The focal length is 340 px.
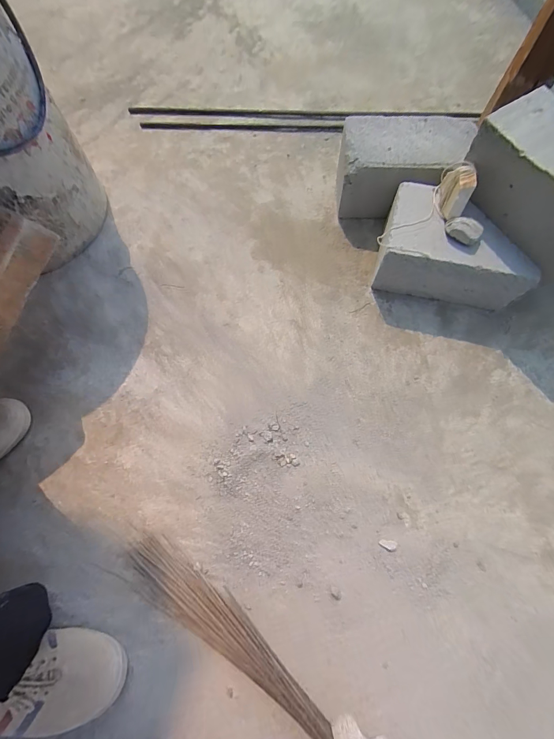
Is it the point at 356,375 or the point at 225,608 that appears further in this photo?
the point at 356,375

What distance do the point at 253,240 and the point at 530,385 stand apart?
1.604 feet

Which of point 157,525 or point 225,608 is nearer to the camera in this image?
point 225,608

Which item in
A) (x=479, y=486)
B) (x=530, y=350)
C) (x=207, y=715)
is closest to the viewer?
(x=207, y=715)

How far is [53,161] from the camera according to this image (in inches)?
19.24

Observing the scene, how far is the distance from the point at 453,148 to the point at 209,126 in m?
0.457

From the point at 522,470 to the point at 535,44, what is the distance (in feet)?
1.867

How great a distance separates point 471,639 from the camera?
41.8cm

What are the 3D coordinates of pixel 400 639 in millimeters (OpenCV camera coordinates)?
(152, 332, 420)

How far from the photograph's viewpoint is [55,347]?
55.1 centimetres

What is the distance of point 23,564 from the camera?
44.7cm

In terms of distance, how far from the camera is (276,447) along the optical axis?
1.579ft

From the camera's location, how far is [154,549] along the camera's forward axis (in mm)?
449

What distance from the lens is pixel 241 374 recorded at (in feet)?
1.724

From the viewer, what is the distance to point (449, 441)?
48.7cm

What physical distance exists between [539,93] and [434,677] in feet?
2.277

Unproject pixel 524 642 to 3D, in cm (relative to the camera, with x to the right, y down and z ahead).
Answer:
(30.0, 33.0, 41.4)

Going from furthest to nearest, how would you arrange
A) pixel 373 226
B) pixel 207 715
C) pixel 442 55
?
pixel 442 55 > pixel 373 226 > pixel 207 715

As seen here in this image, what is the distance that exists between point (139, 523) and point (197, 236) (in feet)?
1.542

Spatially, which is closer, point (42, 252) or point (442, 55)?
point (42, 252)

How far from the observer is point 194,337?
1.806 ft

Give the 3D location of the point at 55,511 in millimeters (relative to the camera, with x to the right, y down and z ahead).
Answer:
(-305, 196, 471)

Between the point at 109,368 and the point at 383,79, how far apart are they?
2.542 feet
